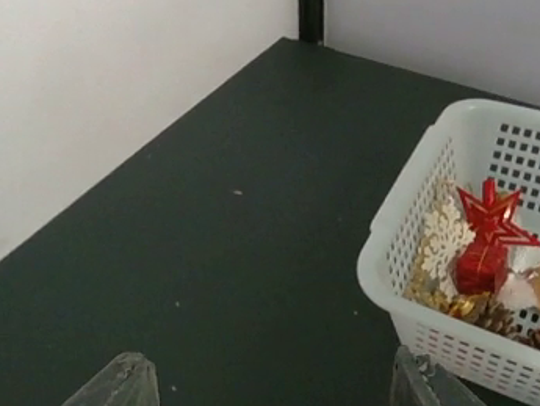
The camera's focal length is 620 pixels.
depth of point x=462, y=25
About 80 cm
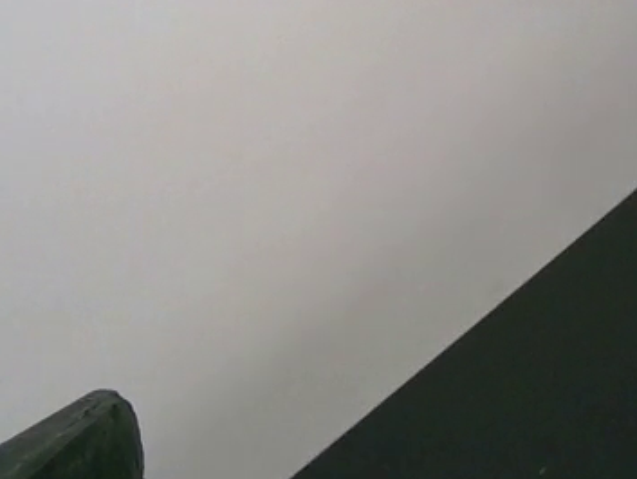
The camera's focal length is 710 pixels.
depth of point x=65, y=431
About 8 cm
